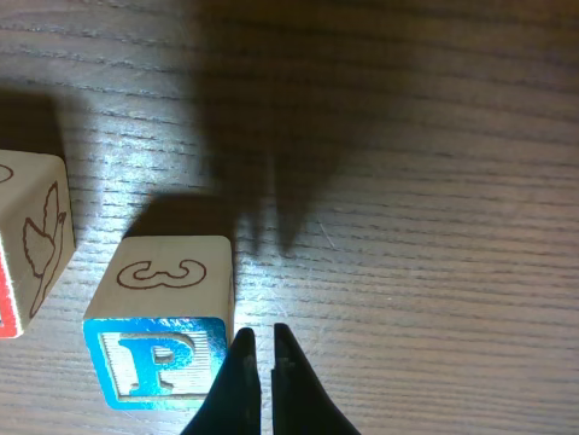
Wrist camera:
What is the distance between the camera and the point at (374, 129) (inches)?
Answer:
3.7 in
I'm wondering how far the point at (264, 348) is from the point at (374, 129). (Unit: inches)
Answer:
3.0 in
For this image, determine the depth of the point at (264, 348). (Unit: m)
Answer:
0.126 m
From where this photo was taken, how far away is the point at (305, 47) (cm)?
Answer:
8.3 cm
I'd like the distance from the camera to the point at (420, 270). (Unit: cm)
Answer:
11.6 cm
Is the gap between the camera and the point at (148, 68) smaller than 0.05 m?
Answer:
no
